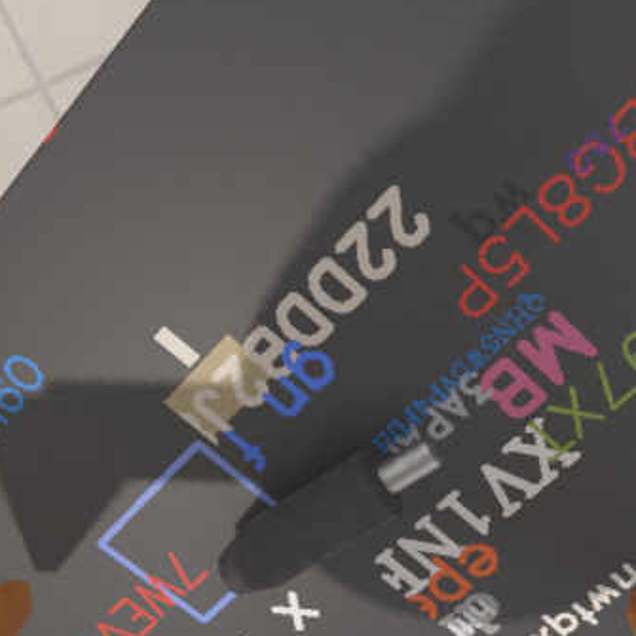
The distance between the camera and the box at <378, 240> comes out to 0.103 metres.
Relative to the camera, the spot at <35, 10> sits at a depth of 0.144 metres.
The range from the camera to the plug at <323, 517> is 0.108 metres.
